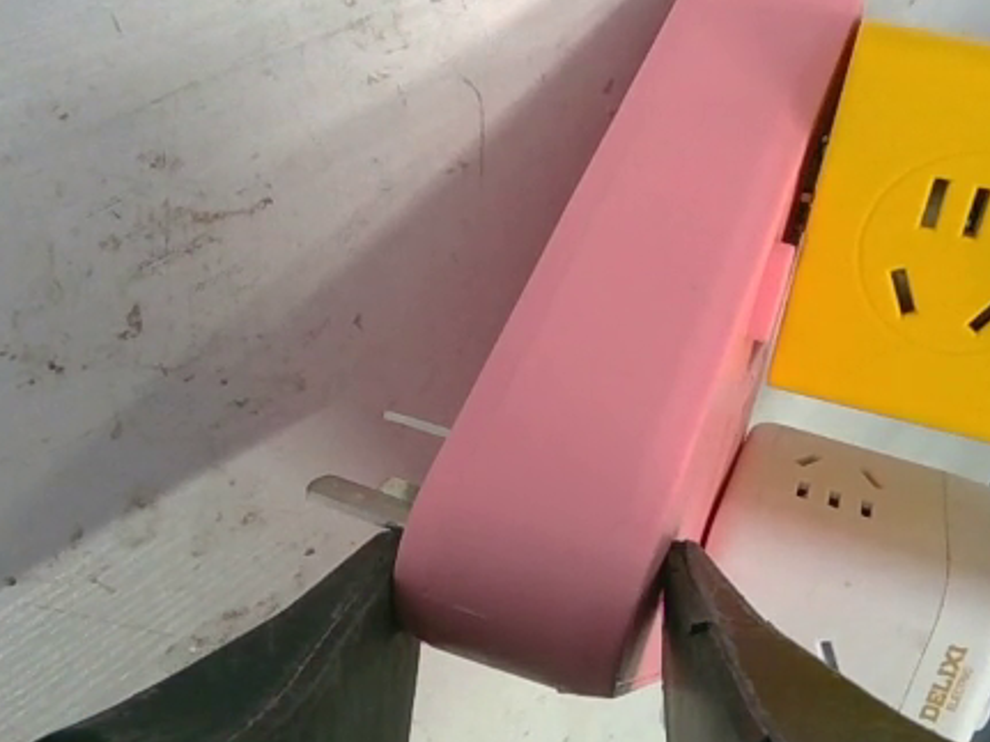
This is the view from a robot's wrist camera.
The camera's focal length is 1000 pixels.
Looking from the camera, where would a wedge on the yellow cube plug at (984, 249) stop it from drifting sideways into the pink socket strip, left or right?
left
If the white cube plug at (864, 552) tows the pink socket strip behind it, which way is the pair heading in the image, right or left?
right
Using screen coordinates where y increases downward, is the dy needed to move a cursor from the yellow cube plug at (984, 249) to the pink socket strip negative or positive?
positive
